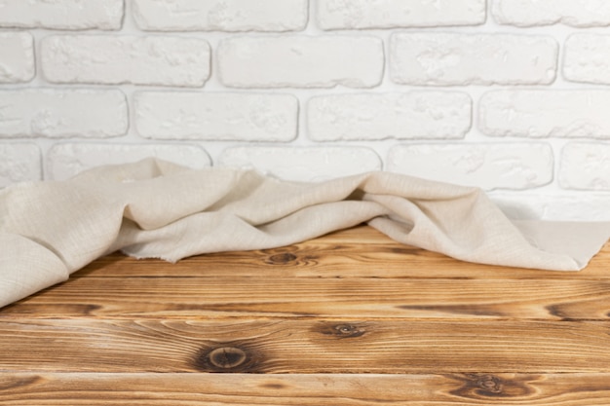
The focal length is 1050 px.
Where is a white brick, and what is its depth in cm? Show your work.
Pixel: (472, 58)
Opposite edges: (390, 58), (555, 60)
Size in the image = √((555 - 390)² + (60 - 58)²) = 165 px
Physical size ≈ 20.5 cm
Distance = focal length · physical size / size in the image = 1050 · 20.5 / 165 = 130.5 cm
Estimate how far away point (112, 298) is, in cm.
106.9
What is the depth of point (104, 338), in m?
0.992
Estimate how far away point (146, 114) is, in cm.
133.6
